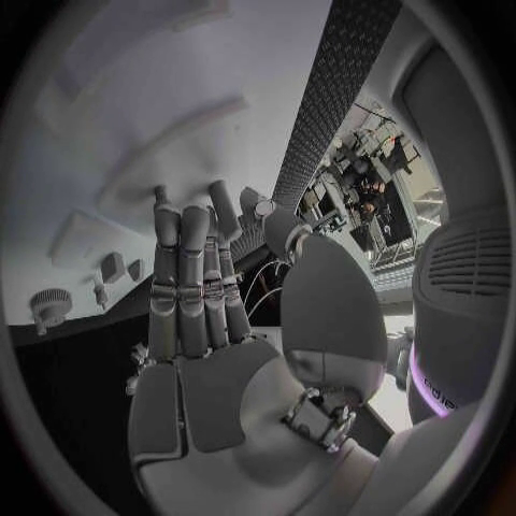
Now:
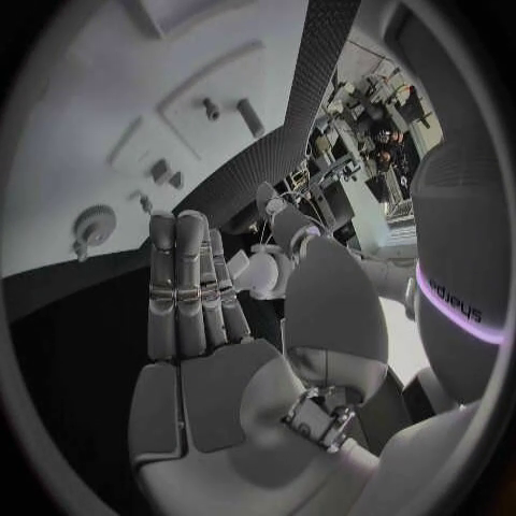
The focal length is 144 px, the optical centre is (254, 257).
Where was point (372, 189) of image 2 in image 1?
[357, 240]
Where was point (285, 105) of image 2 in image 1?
[275, 180]
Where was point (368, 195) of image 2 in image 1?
[352, 245]
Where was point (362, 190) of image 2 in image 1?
[347, 240]
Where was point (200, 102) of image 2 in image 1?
[149, 191]
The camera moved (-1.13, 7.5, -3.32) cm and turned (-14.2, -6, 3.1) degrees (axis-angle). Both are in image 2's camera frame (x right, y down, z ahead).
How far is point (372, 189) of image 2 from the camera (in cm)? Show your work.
Same point in image 1: (357, 240)
Lens distortion: too large to triangulate
Depth by eye ≈ 220.1 cm
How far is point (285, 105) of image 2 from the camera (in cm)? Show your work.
Same point in image 1: (275, 180)
Lens distortion: too large to triangulate
Depth by eye ≈ 19.0 cm
